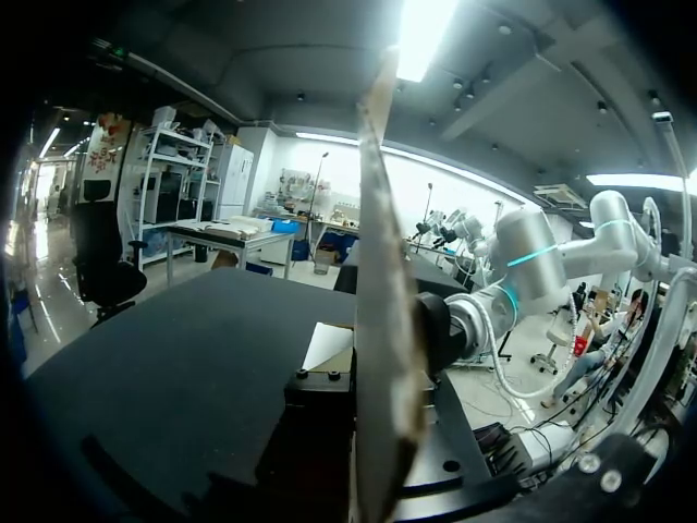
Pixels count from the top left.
**For this image, is the spot at <187, 288> less than 0.9 m away from the camera? Reply YES or NO.**
YES

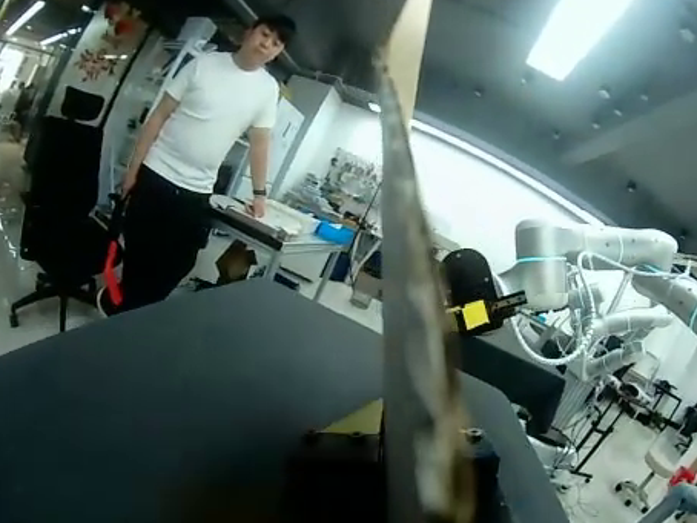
**For this image, is the spot at <505, 60> less than 4 m away from the camera? Reply YES or NO.**
YES

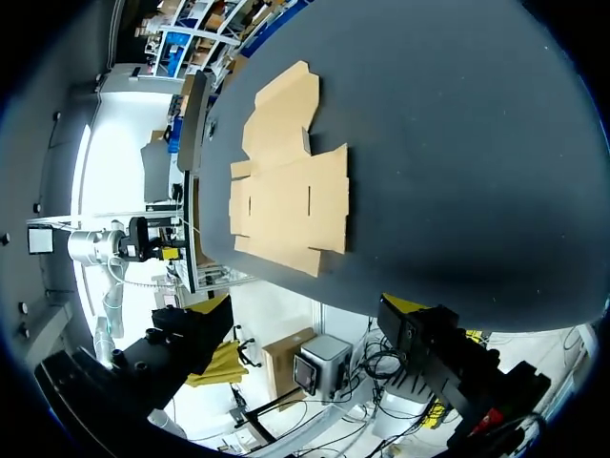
**For this image, is the spot at <396, 210> less than 0.09 m away from the camera? Reply YES or NO.**
NO

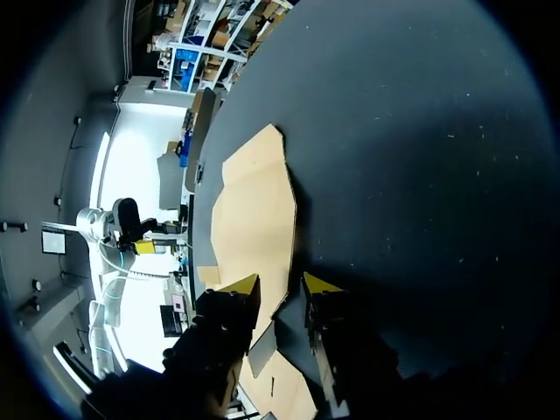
**For this image, is the spot at <283, 118> less than 0.07 m away from the camera? Reply YES or NO.**
NO

